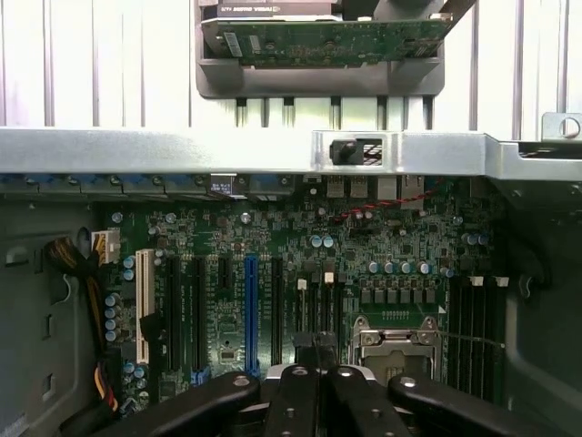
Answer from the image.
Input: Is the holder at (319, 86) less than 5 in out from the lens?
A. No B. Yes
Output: A.
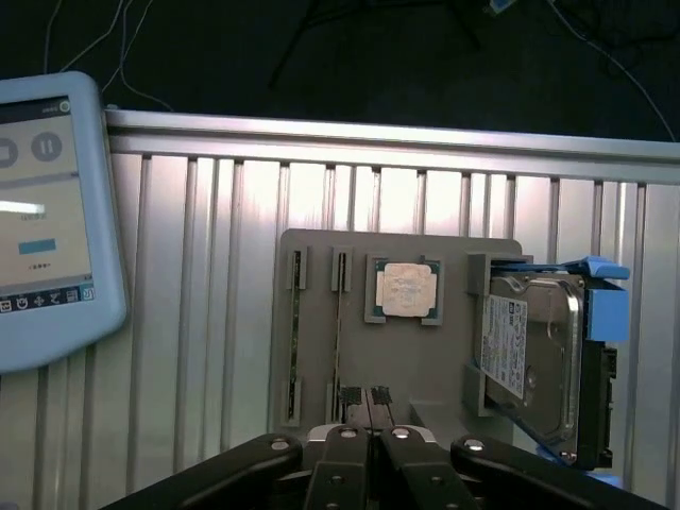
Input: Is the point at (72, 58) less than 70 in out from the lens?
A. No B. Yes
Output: B.
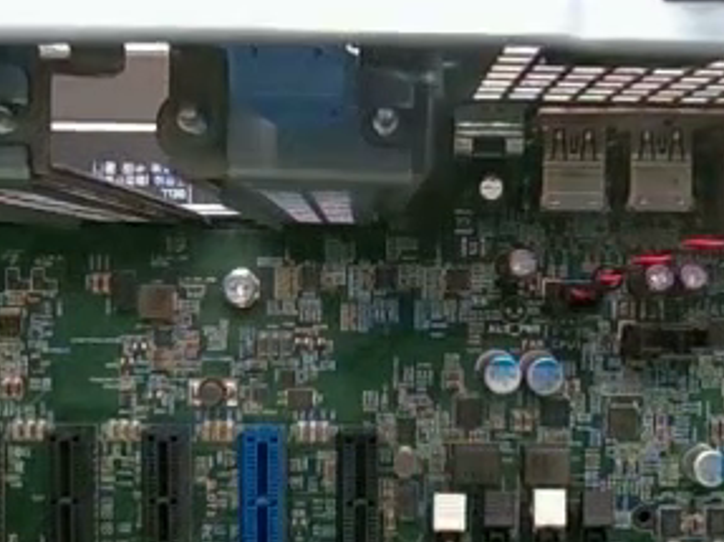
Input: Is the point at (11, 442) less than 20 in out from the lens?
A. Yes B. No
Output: A.
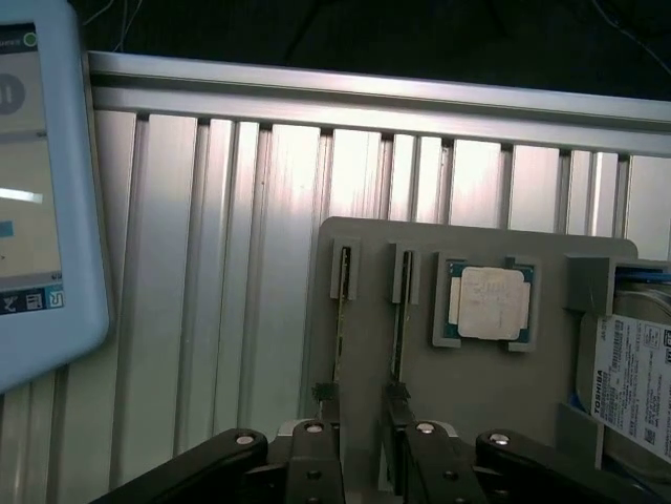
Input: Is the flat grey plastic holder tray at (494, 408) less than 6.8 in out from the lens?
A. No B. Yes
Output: A.
